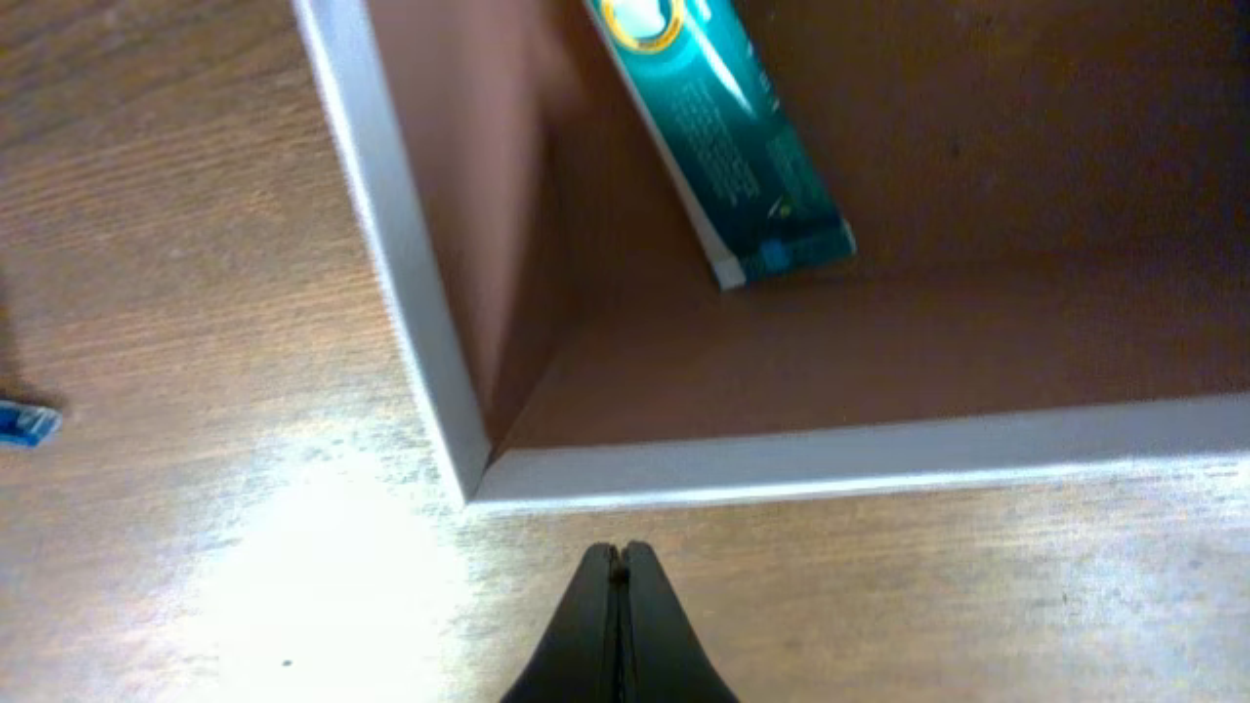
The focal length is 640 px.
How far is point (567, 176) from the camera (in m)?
0.158
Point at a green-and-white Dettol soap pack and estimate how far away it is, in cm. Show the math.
Position in the image: (770, 225)
Edge pixels: (662, 154), (777, 100)
Apparent size = √((777 − 662)² + (154 − 100)²) = 127 px
Physical size ≈ 2.6 cm
Distance = focal length × physical size ÷ apparent size = 640 × 2.6 ÷ 127 = 13.1 cm
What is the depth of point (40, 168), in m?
0.178
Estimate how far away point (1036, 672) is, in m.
0.191
